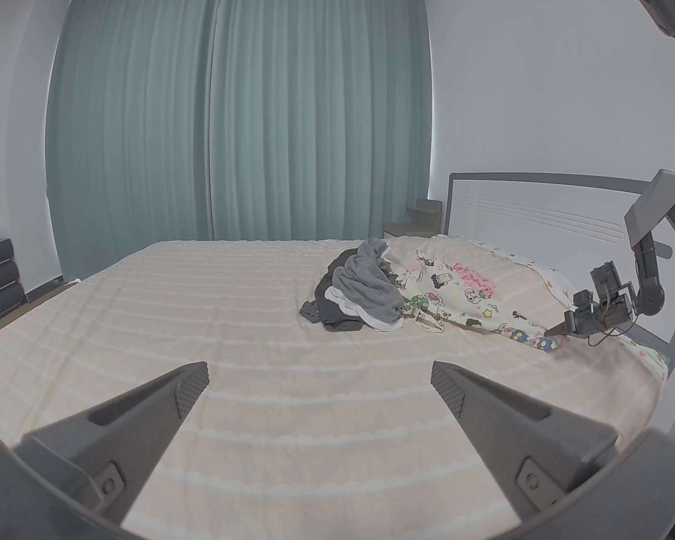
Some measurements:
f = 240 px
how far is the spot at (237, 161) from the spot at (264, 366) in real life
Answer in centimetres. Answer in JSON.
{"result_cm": 146.8}
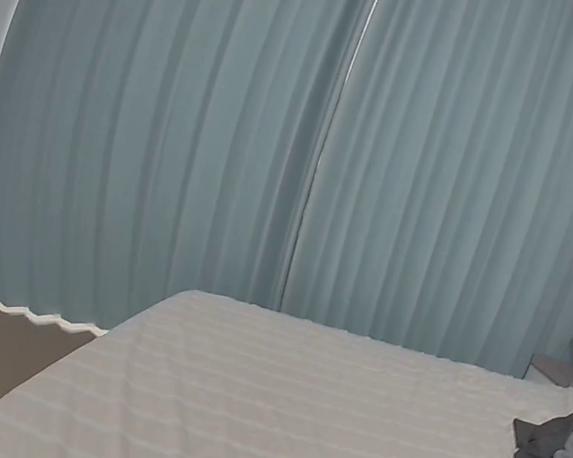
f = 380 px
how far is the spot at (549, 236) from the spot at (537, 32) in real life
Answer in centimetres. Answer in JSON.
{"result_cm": 95.5}
